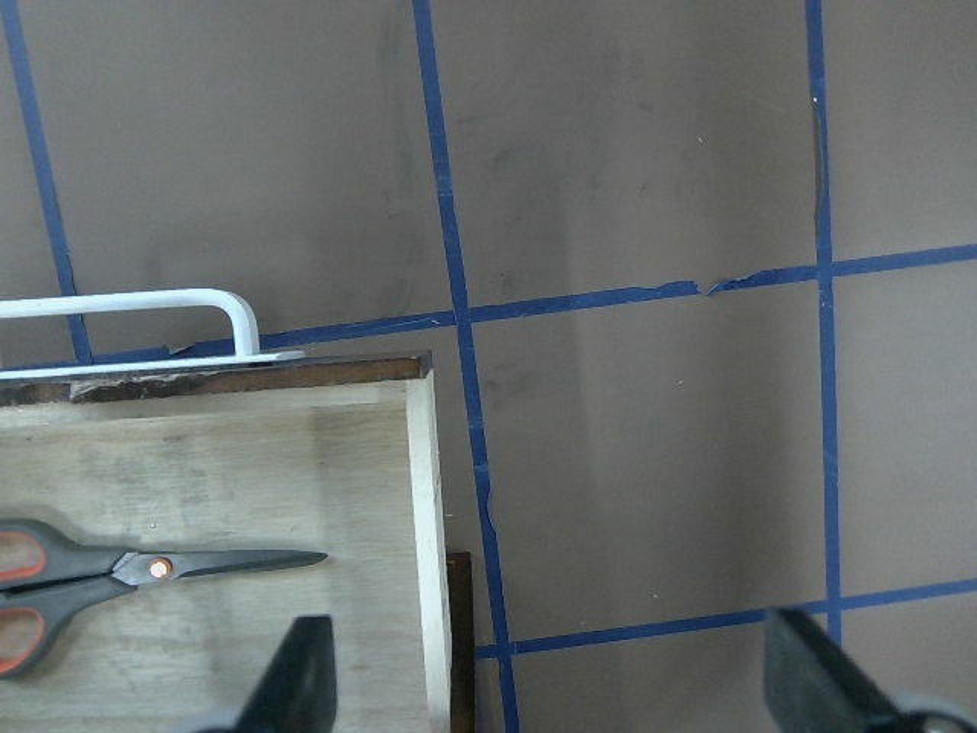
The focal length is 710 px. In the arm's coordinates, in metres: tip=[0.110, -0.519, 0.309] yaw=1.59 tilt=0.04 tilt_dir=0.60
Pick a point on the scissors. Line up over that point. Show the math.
Scissors: at (55, 576)
Where the gripper would land: (500, 395)
Gap right in the image ~ -0.220 m
Gap up in the image ~ -0.061 m
Image right, in the arm's axes = (cos(yaw), sin(yaw)) = (cos(1.59), sin(1.59)) = (-0.019, 1.000)
Image up, in the arm's axes = (-sin(yaw), cos(yaw)) = (-1.000, -0.019)
Move = gap right * image right + gap up * image up = -0.220 * (-0.019, 1.000) + (-0.061) * (-1.000, -0.019) = (0.065, -0.219) m
New position = tip + move = (0.110, -0.519) + (0.065, -0.219) = (0.175, -0.738) m
Length of the move = sqrt(0.065**2 + (-0.219)**2) = 0.228 m
Lined up to begin with (within 0.02 m)? 0.228 >= 0.02, so no
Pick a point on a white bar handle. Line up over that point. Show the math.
White bar handle: at (232, 304)
Where the gripper would land: (500, 395)
Gap right in the image ~ -0.121 m
Gap up in the image ~ 0.068 m
Image right, in the arm's axes = (cos(yaw), sin(yaw)) = (cos(1.59), sin(1.59)) = (-0.019, 1.000)
Image up, in the arm's axes = (-sin(yaw), cos(yaw)) = (-1.000, -0.019)
Move = gap right * image right + gap up * image up = -0.121 * (-0.019, 1.000) + 0.068 * (-1.000, -0.019) = (-0.066, -0.122) m
New position = tip + move = (0.110, -0.519) + (-0.066, -0.122) = (0.044, -0.641) m
Length of the move = sqrt((-0.066)**2 + (-0.122)**2) = 0.139 m
Lined up to begin with (within 0.02 m)? 0.139 >= 0.02, so no
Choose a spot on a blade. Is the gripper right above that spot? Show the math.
Blade: at (141, 568)
Where the gripper would land: (500, 395)
Gap right in the image ~ -0.181 m
Gap up in the image ~ -0.060 m
Image right, in the arm's axes = (cos(yaw), sin(yaw)) = (cos(1.59), sin(1.59)) = (-0.019, 1.000)
Image up, in the arm's axes = (-sin(yaw), cos(yaw)) = (-1.000, -0.019)
Move = gap right * image right + gap up * image up = -0.181 * (-0.019, 1.000) + (-0.060) * (-1.000, -0.019) = (0.063, -0.180) m
New position = tip + move = (0.110, -0.519) + (0.063, -0.180) = (0.173, -0.699) m
Length of the move = sqrt(0.063**2 + (-0.180)**2) = 0.191 m
Lined up (within 0.02 m)? 0.191 >= 0.02, so no
